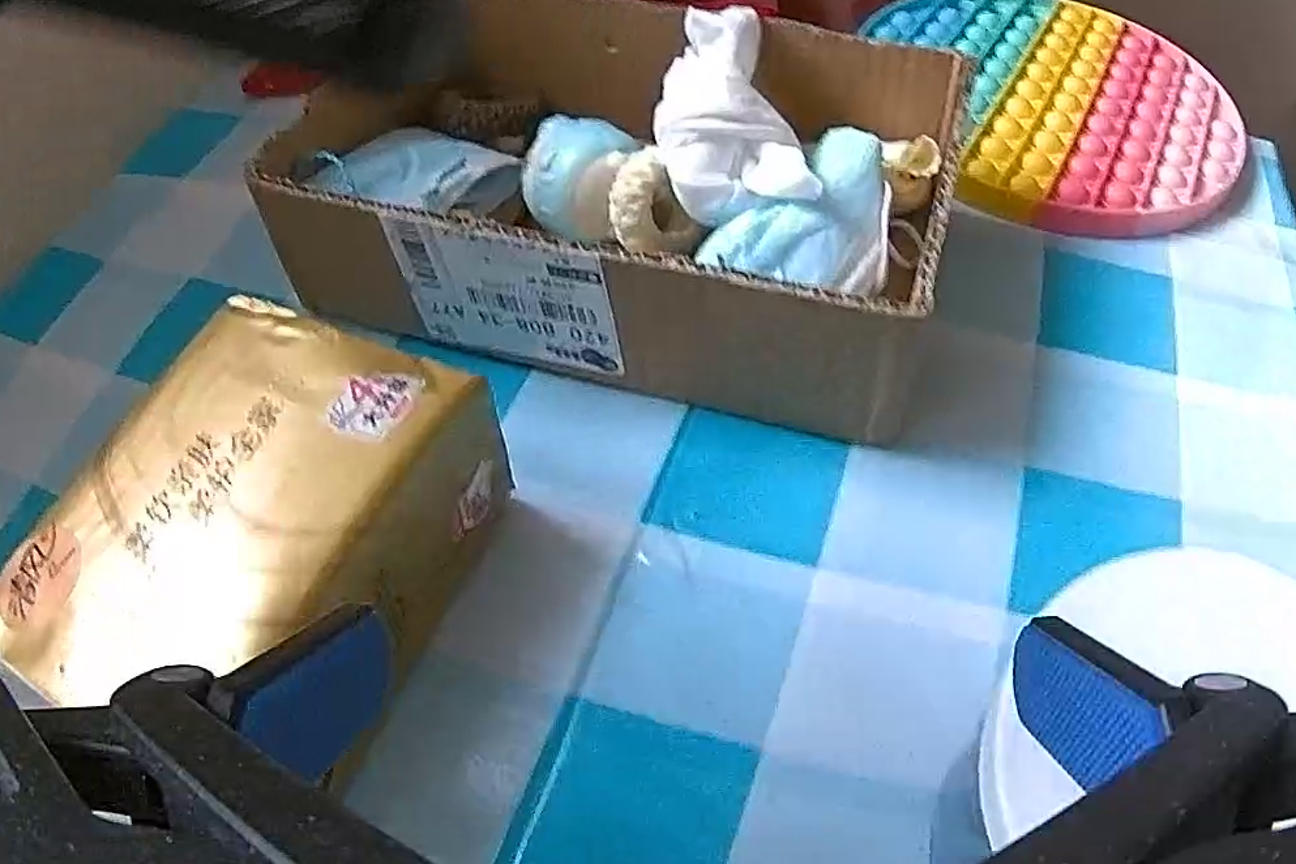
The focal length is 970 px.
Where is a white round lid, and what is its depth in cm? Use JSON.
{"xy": [1194, 649], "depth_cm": 17.8}
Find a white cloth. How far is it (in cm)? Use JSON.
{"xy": [719, 114], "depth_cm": 30.7}
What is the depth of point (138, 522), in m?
0.211
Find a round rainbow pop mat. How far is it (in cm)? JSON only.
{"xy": [1090, 114], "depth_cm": 40.9}
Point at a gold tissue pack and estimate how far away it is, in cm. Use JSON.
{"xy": [243, 492], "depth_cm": 21.8}
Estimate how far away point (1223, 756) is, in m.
0.073
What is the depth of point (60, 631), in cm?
19.1
